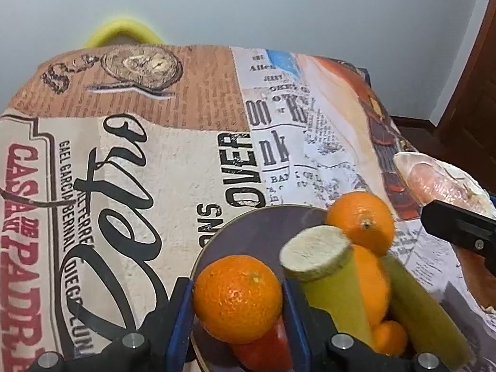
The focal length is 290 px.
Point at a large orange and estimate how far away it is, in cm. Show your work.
Location: (237, 291)
Opposite edges: (213, 262), (262, 336)
Apparent span = √((262 − 213)² + (336 − 262)²) = 89 px
Actual span ≈ 3.4 cm
Distance from the camera = focal length × actual span / apparent span = 290 × 3.4 / 89 = 11.1 cm
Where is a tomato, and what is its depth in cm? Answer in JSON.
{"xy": [266, 356], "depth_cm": 14.6}
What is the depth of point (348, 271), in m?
0.127
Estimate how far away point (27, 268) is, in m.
0.187
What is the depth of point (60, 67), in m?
0.326
